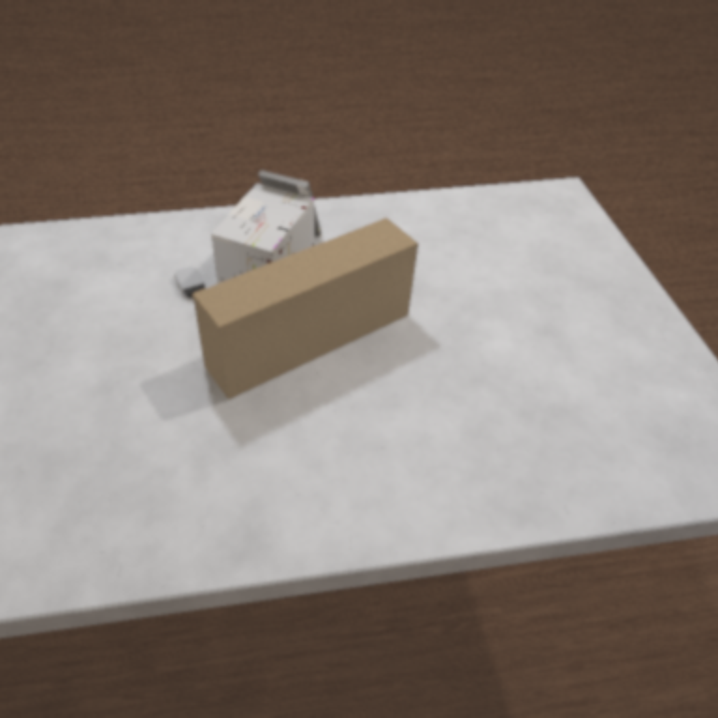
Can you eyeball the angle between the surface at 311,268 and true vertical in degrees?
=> 90
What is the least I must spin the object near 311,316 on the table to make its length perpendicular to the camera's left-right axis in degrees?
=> 51
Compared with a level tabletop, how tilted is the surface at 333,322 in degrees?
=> 90
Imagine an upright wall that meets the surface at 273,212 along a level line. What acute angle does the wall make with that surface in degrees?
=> 90
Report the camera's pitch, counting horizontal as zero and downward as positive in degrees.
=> 46
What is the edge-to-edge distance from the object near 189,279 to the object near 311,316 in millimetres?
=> 98
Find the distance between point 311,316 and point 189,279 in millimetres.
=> 188
